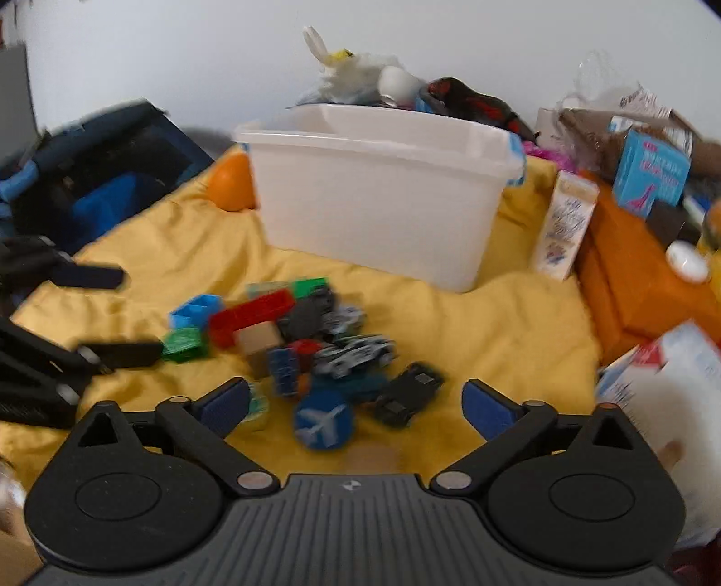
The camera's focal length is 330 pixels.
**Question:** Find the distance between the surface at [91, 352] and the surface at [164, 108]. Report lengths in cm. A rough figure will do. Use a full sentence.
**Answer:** Going straight from the surface at [91, 352] to the surface at [164, 108] covers 119 cm.

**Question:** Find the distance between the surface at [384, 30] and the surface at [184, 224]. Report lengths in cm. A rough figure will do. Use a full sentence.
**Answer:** Going straight from the surface at [384, 30] to the surface at [184, 224] covers 63 cm.

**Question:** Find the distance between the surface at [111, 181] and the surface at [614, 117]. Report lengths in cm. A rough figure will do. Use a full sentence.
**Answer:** Going straight from the surface at [111, 181] to the surface at [614, 117] covers 104 cm.

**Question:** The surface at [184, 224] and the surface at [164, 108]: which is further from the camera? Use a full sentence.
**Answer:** Of the surface at [184, 224] and the surface at [164, 108], the more distant from the viewpoint is the surface at [164, 108].

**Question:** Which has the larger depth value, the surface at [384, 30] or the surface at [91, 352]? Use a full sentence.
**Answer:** Of the surface at [384, 30] and the surface at [91, 352], the one with the larger depth is the surface at [384, 30].

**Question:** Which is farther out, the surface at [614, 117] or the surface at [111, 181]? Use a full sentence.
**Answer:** Of the surface at [614, 117] and the surface at [111, 181], the camera is farther from the surface at [111, 181].

